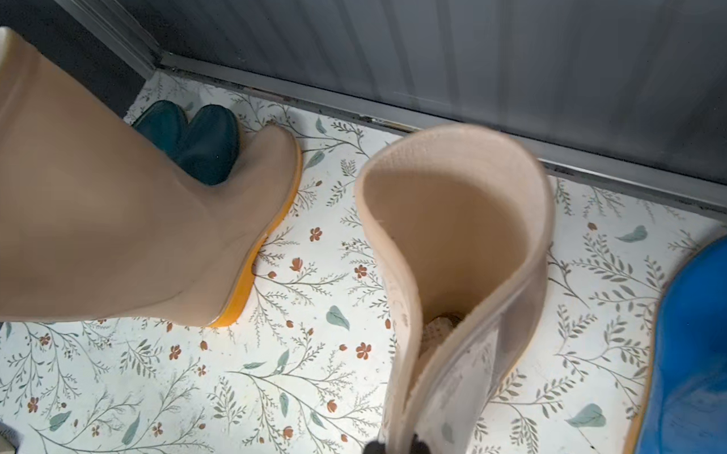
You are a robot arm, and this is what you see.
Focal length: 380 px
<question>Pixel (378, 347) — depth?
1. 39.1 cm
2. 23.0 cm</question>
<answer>1. 39.1 cm</answer>
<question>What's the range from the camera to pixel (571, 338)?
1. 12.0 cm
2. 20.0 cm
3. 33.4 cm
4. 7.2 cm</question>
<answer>3. 33.4 cm</answer>
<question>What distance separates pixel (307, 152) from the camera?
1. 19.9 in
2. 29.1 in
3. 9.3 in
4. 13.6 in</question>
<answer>1. 19.9 in</answer>
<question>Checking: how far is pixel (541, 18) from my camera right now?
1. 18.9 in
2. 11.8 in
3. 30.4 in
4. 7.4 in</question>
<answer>2. 11.8 in</answer>
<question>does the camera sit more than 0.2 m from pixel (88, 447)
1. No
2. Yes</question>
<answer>2. Yes</answer>
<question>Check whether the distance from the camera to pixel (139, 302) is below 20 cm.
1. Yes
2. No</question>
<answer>2. No</answer>
